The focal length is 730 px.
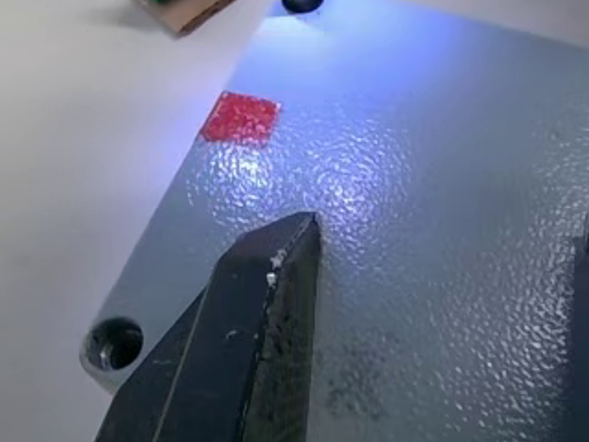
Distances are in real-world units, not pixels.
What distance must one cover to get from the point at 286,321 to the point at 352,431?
23 millimetres

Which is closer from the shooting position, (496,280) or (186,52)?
(496,280)

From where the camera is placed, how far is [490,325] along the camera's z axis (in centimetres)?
9.6

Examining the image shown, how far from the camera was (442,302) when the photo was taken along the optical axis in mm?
98

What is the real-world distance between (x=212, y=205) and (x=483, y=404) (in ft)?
0.157

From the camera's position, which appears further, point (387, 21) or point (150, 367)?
point (387, 21)

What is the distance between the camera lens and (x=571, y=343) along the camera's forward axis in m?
0.093

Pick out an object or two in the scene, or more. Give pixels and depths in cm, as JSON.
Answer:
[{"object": "flat grey plastic lid", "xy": [402, 271], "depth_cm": 10.1}]

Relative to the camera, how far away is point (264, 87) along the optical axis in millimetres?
120

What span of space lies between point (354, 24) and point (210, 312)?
0.229 ft

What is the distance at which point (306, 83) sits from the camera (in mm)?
120

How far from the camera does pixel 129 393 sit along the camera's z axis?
0.068 m

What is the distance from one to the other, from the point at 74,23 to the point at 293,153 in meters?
0.123

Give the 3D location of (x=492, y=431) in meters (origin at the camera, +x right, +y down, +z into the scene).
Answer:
(0.025, 0.026, 0.089)

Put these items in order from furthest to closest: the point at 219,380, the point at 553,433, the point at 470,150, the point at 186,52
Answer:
1. the point at 186,52
2. the point at 470,150
3. the point at 553,433
4. the point at 219,380

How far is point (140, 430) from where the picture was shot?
0.064 meters

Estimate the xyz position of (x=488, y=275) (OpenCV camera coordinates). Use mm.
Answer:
(27, 8, 99)

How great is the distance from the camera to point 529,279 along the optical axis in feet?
0.322
